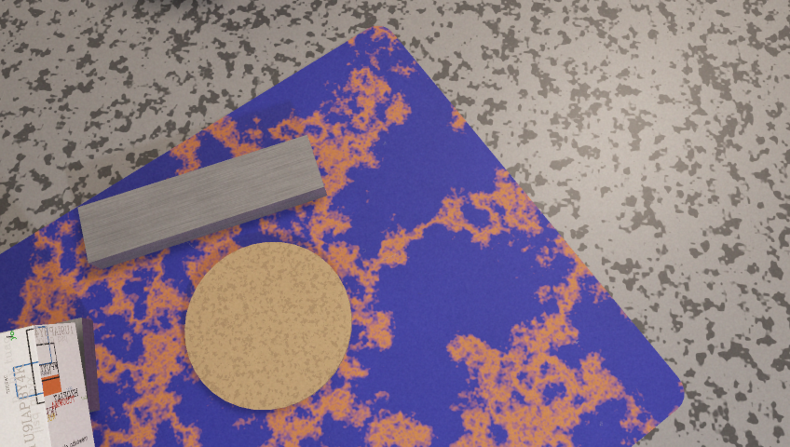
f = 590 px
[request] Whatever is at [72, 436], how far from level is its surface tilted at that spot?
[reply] 90 deg
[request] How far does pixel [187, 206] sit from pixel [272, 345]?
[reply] 9 cm
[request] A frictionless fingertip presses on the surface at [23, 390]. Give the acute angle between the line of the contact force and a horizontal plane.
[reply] 80 deg
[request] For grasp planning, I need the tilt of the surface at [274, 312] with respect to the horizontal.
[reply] 0 deg
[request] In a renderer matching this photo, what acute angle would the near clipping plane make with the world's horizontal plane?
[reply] 17 deg
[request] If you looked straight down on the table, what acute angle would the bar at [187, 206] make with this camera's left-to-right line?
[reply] 19 deg
